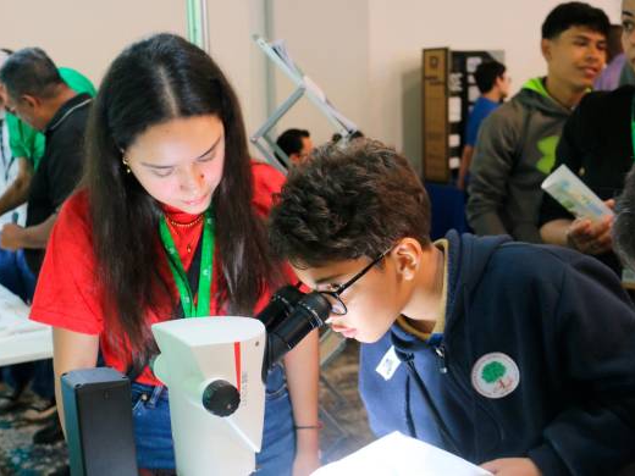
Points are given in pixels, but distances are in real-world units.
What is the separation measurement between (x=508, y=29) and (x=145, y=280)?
5256 millimetres

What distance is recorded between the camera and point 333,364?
13.9ft

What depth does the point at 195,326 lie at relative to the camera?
2.55 ft

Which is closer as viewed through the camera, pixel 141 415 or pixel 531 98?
pixel 141 415

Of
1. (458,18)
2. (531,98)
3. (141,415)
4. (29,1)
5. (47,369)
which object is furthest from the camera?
(458,18)

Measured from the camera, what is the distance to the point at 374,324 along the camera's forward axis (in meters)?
1.13

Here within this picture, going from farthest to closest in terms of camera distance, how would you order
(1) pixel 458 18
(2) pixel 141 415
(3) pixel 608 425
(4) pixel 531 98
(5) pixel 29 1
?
(1) pixel 458 18, (5) pixel 29 1, (4) pixel 531 98, (2) pixel 141 415, (3) pixel 608 425

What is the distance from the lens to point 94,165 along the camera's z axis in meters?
1.34

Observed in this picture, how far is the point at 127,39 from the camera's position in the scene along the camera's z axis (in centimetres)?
474

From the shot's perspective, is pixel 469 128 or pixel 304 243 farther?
pixel 469 128

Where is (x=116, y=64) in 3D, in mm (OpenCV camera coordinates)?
(-334, -290, 1287)

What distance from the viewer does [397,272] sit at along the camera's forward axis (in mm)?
1158

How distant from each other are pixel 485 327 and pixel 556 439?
19 cm

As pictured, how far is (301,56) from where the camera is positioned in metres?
4.90

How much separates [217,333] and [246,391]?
7cm

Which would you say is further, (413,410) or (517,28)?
(517,28)

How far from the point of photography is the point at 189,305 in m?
1.30

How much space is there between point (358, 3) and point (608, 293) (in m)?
4.27

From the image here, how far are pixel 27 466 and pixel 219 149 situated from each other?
230 centimetres

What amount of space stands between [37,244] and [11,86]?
61 cm

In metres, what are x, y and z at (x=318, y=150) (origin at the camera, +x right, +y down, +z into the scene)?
(0.00, -0.14, 1.19)

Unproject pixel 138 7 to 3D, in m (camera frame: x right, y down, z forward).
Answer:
(-1.10, -1.41, 4.74)

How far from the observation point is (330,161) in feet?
3.73
